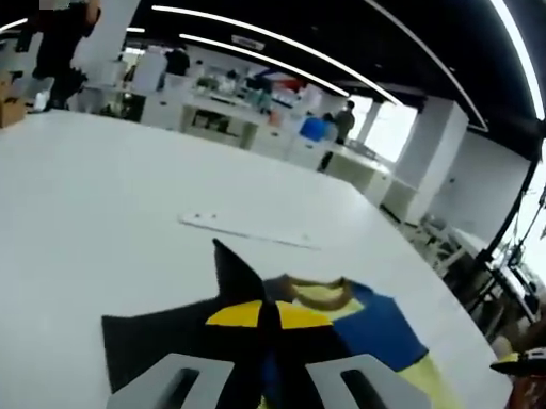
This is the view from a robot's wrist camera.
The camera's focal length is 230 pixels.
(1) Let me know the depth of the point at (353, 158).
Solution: 2.72 metres
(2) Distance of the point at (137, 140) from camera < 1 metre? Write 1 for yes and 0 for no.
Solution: 1
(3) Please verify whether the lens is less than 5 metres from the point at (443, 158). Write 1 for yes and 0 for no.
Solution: 1
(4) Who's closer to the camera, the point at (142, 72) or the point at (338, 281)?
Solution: The point at (338, 281)
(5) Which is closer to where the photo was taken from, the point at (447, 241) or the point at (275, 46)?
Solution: The point at (447, 241)
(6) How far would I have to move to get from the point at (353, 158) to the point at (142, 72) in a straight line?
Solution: 2.62 metres
